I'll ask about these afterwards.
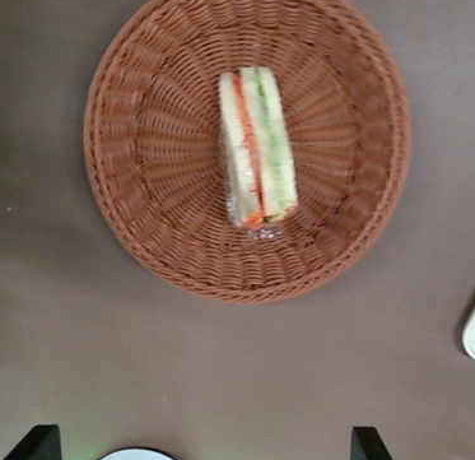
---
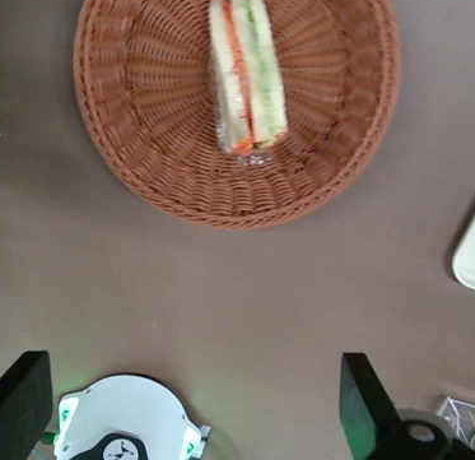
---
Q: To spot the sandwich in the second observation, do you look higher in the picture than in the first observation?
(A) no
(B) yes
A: (B)
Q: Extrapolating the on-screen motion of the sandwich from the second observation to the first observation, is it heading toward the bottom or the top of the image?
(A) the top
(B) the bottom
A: (B)
